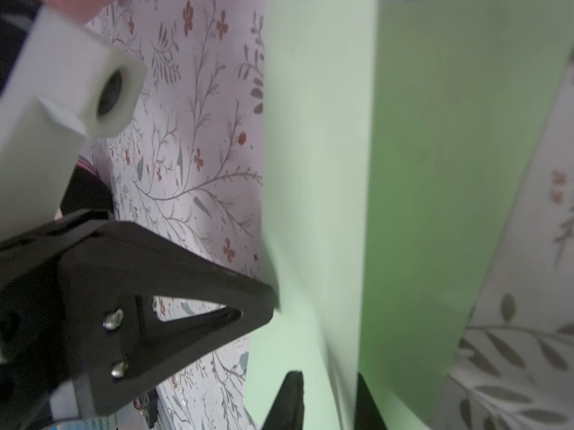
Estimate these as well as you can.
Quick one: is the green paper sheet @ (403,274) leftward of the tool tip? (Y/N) N.
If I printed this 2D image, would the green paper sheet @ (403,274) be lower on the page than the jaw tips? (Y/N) N.
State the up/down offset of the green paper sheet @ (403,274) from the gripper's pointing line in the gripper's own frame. Shift 3.5 centimeters up to line up.
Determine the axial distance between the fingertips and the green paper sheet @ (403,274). About 1.2 centimeters.
